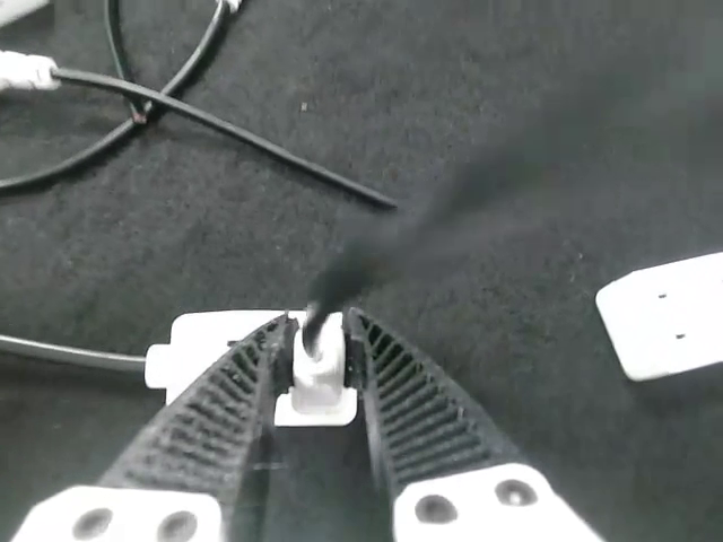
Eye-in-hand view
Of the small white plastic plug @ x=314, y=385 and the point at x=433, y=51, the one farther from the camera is the point at x=433, y=51.
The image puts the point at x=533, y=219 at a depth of 17 centimetres.
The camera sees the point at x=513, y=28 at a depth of 20 centimetres.
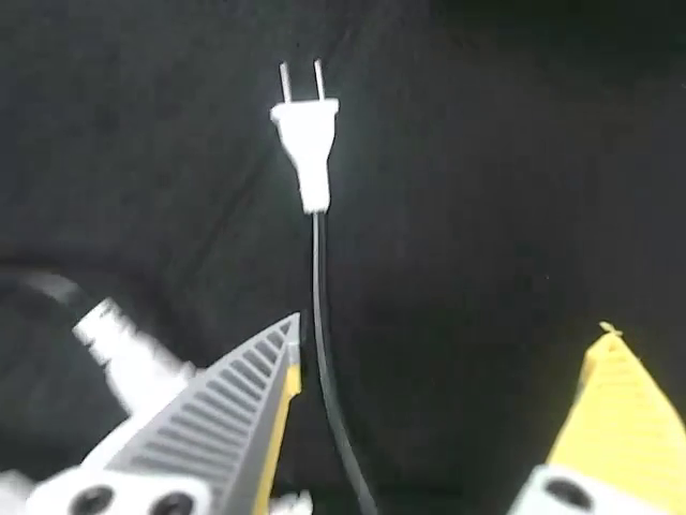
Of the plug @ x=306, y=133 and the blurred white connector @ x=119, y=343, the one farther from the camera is the plug.
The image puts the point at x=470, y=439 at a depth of 19 centimetres.
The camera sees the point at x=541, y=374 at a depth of 20 centimetres.
